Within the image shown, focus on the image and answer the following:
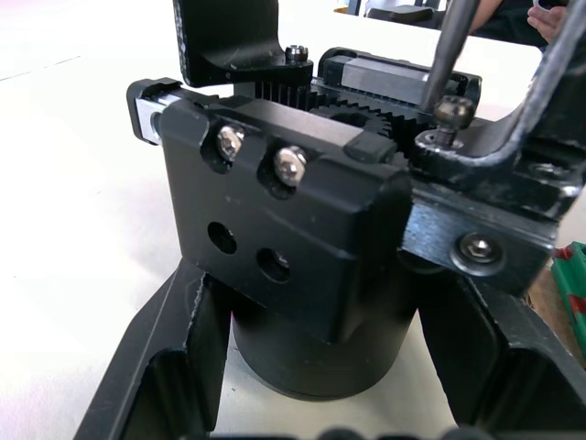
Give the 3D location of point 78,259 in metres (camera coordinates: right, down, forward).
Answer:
(-0.067, 0.013, 0.111)

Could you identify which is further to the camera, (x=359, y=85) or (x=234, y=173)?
(x=359, y=85)

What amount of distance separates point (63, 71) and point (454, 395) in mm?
277

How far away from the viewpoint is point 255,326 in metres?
0.07

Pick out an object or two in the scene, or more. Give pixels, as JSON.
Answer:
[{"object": "screw", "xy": [445, 113]}]

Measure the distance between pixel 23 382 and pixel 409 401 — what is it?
9.1cm

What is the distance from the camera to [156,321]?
0.198ft

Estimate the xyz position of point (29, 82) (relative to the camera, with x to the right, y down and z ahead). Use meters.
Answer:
(-0.159, -0.083, 0.213)

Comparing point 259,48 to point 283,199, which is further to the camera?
point 259,48

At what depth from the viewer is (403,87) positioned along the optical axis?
0.07 meters

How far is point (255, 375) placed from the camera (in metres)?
0.09

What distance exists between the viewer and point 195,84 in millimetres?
67

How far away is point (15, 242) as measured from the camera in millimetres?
113

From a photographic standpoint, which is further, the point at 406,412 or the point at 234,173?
the point at 406,412

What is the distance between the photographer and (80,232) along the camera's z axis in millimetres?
120

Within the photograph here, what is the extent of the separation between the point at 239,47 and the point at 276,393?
78 mm

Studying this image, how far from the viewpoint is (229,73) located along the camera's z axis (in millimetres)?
68
